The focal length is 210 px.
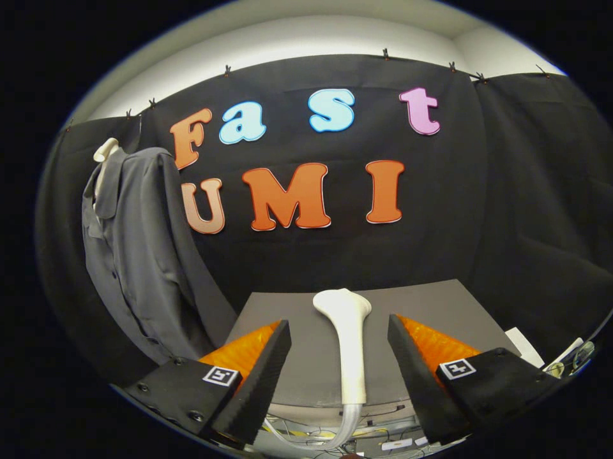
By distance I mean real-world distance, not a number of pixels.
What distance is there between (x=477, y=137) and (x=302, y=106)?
942mm

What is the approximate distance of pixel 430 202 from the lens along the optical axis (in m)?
0.875

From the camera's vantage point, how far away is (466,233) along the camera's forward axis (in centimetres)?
88.8

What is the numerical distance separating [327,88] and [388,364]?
1143 millimetres

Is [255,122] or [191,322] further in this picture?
[255,122]

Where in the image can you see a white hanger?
[105,150]

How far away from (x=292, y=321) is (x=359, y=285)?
2.277 feet

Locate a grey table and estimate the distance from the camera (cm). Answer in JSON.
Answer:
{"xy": [427, 306], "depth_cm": 38.8}

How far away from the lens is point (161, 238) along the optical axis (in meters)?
0.302

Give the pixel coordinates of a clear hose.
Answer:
(350, 417)

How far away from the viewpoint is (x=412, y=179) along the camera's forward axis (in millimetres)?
851

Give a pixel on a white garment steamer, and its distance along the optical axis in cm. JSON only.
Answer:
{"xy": [348, 338], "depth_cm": 31.3}

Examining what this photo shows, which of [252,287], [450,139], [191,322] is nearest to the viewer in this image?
[191,322]

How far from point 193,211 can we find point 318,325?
0.915 meters

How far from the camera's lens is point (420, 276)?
3.246 feet

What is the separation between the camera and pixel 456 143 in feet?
2.450

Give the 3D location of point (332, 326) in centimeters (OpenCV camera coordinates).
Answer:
(5.1, 24.4, 40.3)

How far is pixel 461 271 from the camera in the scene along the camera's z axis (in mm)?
942

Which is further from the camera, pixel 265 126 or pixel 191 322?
pixel 265 126

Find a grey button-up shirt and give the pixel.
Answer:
(136, 255)

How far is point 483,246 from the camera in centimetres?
85.5

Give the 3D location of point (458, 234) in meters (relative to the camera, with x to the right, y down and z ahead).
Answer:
(0.823, 0.031, 0.898)
